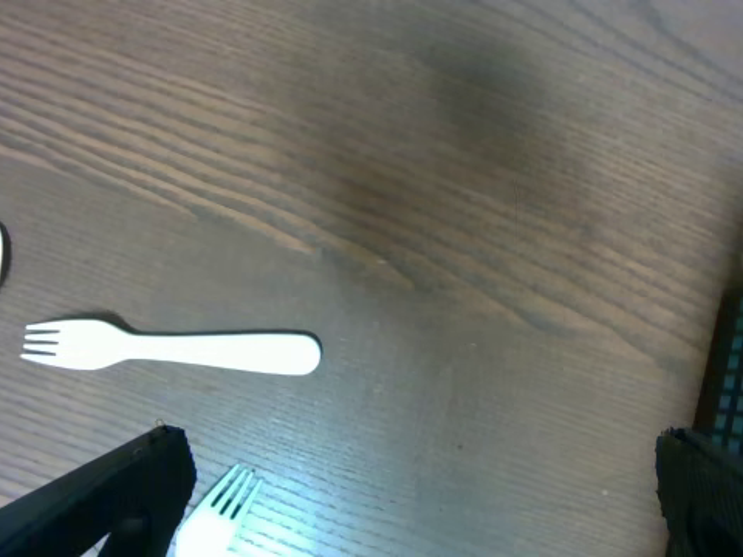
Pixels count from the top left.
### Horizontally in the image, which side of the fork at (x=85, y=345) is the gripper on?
right

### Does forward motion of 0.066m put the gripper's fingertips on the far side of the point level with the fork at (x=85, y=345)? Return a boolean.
False

